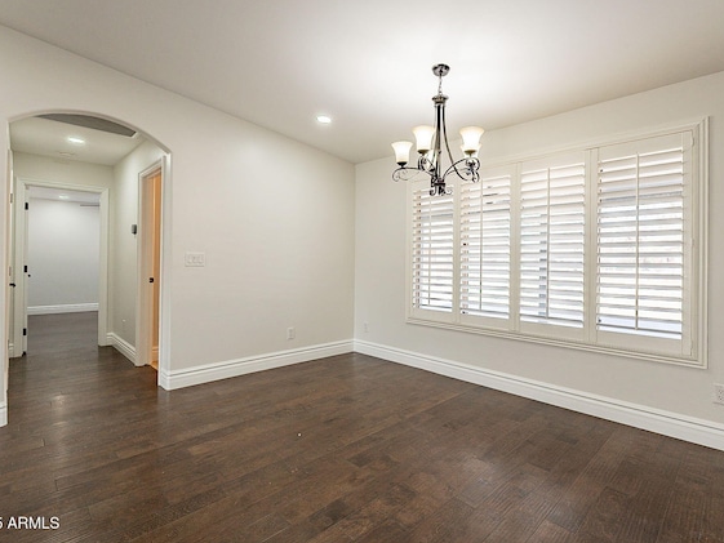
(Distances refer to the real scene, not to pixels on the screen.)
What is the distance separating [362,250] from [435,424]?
2777 mm

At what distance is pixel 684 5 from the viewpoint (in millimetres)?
1907

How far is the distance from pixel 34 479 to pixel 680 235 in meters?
4.38

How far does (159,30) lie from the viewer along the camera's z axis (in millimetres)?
2456

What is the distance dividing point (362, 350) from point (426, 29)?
3.85 metres

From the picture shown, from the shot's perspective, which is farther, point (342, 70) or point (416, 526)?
point (342, 70)

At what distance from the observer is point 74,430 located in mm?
2710

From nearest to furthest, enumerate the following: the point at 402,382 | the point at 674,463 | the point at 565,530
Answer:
1. the point at 565,530
2. the point at 674,463
3. the point at 402,382

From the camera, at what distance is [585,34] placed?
2190mm

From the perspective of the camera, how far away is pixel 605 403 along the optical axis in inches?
116

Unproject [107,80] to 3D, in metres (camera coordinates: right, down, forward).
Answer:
(-2.00, -1.51, 3.03)

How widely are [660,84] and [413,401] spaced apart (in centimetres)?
319

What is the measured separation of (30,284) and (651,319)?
1130cm

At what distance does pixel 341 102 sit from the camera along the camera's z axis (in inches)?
130

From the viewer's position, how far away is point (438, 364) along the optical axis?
4.15 metres

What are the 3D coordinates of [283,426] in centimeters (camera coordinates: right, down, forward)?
(-58, 116, 279)

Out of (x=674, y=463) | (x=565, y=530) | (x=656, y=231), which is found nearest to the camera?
(x=565, y=530)

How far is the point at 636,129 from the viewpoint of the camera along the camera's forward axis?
2809 mm

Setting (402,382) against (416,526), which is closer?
(416,526)

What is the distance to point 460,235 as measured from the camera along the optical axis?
12.9ft

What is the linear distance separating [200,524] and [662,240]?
3427mm

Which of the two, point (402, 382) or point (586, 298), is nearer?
point (586, 298)

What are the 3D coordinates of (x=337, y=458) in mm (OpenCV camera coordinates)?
(-151, 1175, 2328)
